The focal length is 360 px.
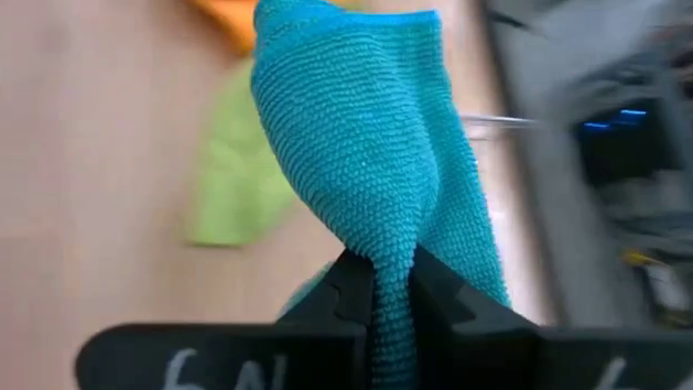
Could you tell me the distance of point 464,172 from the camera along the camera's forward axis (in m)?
0.11

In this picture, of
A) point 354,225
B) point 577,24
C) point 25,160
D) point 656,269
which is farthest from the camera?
point 577,24

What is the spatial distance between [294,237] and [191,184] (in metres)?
0.08

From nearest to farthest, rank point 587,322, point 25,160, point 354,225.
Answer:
point 354,225 < point 25,160 < point 587,322

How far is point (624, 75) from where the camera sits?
104.05 inches

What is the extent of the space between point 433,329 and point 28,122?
24.7 centimetres

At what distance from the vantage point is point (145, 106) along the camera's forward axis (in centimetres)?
23.7

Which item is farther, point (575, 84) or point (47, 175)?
point (575, 84)

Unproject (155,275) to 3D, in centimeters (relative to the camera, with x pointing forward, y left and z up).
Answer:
(21.8, 11.7, -5.0)

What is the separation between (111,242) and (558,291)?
0.49 meters

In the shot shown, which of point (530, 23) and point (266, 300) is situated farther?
point (530, 23)

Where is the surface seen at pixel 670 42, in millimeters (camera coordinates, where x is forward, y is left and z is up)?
(2390, -2187, 1029)

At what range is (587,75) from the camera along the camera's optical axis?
112.25 inches

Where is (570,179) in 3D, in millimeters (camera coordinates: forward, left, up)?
(2405, -1516, 108)

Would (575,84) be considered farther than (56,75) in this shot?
Yes

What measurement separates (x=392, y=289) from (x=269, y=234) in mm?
195

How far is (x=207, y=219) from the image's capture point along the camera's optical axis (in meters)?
0.24

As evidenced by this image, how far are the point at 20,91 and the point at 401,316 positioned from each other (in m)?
0.25

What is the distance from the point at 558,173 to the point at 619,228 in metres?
0.83

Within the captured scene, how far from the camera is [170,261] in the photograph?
0.22 meters

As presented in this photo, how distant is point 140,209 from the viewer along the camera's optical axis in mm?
221

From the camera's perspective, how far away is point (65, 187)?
203 mm

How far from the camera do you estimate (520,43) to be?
8.145ft
